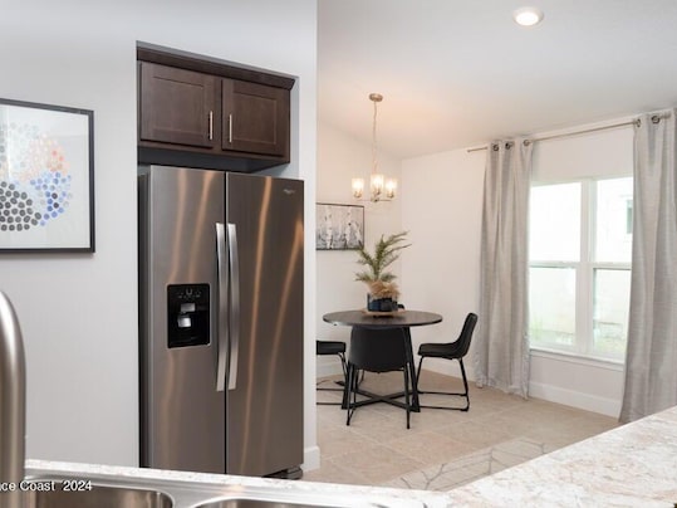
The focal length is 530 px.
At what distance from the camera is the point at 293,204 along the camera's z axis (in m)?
2.95

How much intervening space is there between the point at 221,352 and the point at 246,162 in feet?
4.44

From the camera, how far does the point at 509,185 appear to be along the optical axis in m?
4.95

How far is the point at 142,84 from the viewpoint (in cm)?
261

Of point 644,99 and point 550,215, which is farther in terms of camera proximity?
point 550,215

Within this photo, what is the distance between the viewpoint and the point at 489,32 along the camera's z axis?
3.34 m

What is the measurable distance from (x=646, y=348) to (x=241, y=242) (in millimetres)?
3169

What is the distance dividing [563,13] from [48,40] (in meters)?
2.70

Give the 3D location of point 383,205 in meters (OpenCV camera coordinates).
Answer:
(0.52, -0.56, 6.12)

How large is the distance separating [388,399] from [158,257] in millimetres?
2784

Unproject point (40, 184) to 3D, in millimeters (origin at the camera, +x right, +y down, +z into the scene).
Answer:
(-1326, -310, 2326)

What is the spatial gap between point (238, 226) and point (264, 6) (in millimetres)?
1283

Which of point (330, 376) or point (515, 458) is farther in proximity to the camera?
point (330, 376)

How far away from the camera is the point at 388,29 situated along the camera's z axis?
3.54m

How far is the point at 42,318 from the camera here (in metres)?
2.35

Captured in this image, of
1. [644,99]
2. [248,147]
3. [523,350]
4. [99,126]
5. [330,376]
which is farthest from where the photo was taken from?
[330,376]

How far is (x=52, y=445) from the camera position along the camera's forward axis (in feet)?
7.79

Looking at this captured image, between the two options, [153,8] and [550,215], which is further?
[550,215]

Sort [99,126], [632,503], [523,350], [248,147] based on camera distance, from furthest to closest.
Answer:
1. [523,350]
2. [248,147]
3. [99,126]
4. [632,503]

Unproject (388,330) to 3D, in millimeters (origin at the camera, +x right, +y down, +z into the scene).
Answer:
(418, 635, 4400)

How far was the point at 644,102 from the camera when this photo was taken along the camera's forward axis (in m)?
3.89

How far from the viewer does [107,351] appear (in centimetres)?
251

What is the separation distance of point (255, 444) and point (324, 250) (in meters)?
3.07
